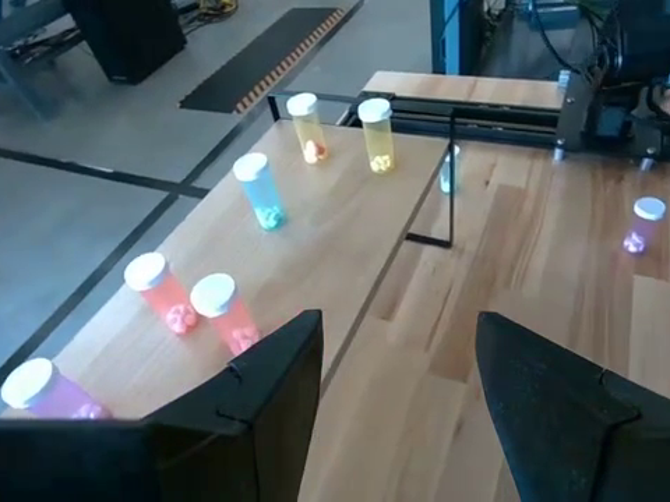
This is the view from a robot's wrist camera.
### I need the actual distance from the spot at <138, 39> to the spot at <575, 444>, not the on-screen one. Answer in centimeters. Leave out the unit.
366.3

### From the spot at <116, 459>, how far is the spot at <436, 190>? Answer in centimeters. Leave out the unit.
58.9

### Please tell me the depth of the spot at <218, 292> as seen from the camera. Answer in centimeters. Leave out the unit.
26.5

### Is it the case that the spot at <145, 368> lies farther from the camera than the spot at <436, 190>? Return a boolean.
False

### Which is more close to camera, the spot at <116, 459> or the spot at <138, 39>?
spot at <116, 459>

